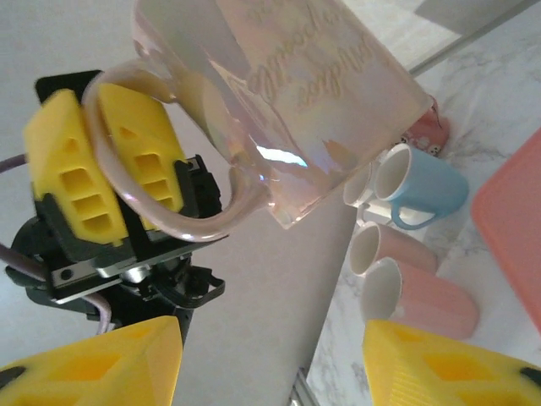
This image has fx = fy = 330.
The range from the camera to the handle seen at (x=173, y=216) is 0.13 m.
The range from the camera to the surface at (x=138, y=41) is 0.14 m.
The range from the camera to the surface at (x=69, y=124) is 0.12 m.
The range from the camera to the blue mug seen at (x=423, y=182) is 0.43 m.
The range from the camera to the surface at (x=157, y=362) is 0.08 m.
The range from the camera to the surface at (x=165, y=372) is 0.08 m.
